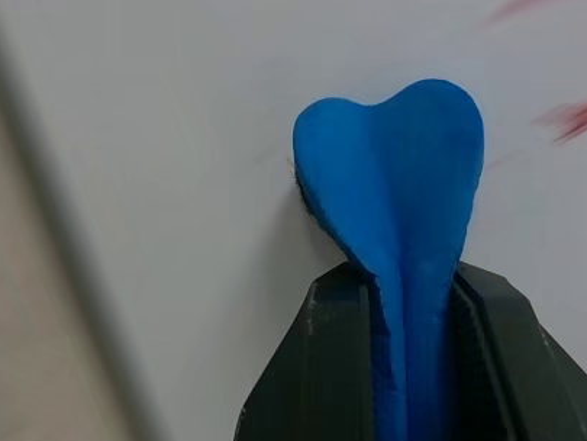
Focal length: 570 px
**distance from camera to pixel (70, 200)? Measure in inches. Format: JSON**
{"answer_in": 5.4}

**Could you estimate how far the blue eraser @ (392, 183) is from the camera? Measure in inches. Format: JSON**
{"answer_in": 3.8}

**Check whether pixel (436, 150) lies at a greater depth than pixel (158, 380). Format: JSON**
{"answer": false}

